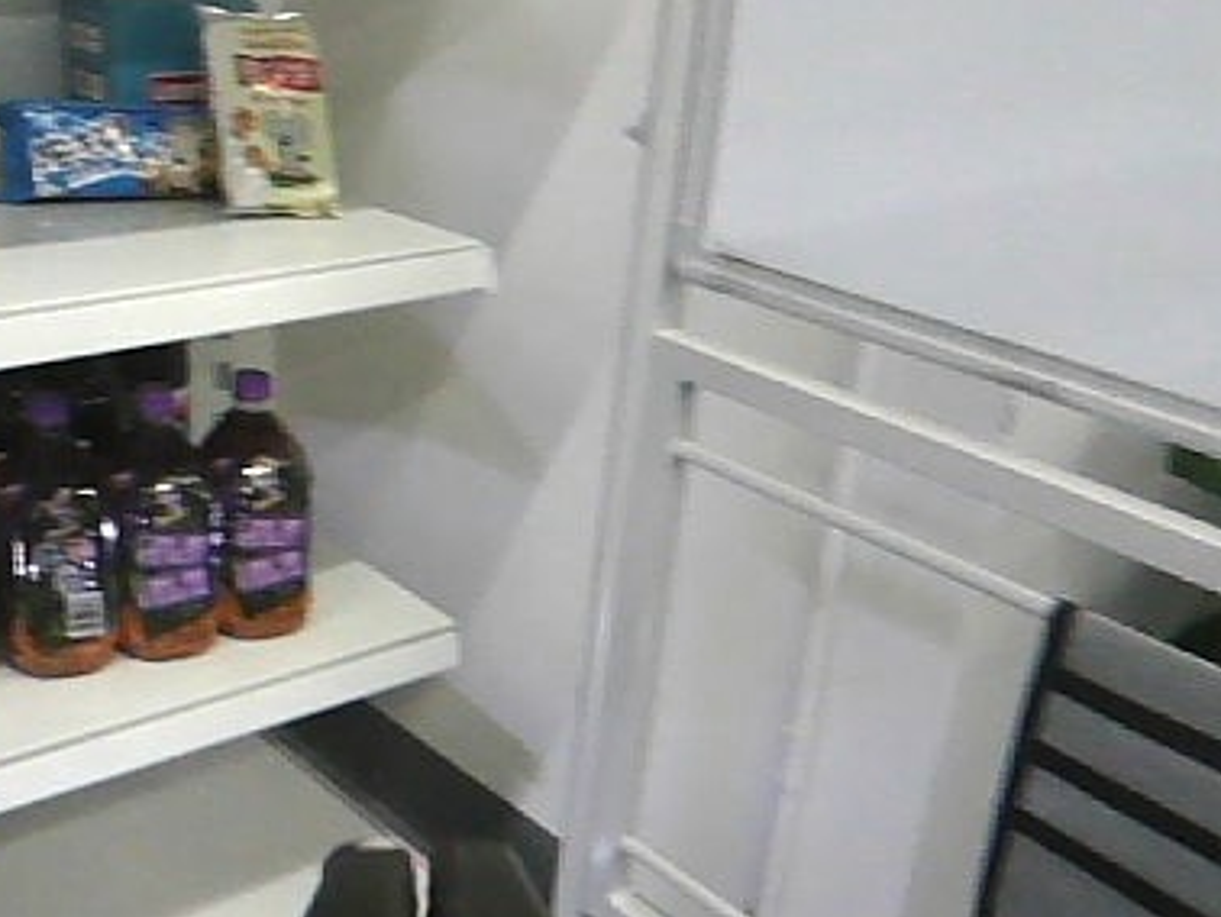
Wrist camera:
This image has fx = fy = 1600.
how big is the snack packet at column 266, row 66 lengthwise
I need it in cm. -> Around 14.7 centimeters
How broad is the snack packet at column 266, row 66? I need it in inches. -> Around 3.4 inches
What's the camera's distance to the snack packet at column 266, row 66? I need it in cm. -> Around 117.1 centimeters
